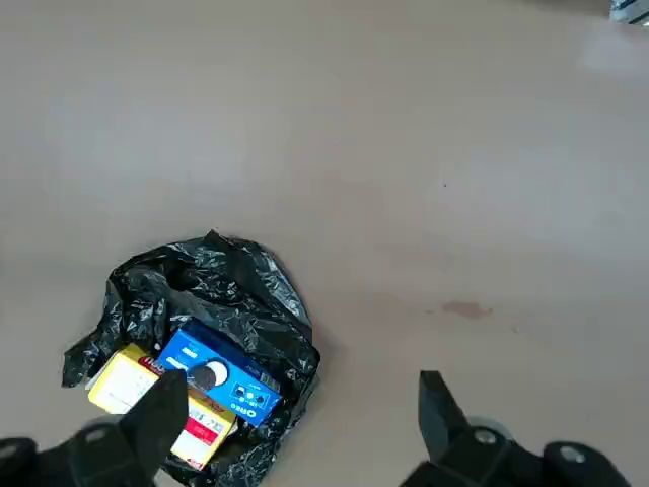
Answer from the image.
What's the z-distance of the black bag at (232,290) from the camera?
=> 508 millimetres
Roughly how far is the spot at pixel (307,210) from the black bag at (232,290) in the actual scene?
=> 162 millimetres
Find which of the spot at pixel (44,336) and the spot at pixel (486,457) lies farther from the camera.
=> the spot at pixel (44,336)
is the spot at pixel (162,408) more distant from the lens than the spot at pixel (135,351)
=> nope
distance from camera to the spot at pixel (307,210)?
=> 581 millimetres
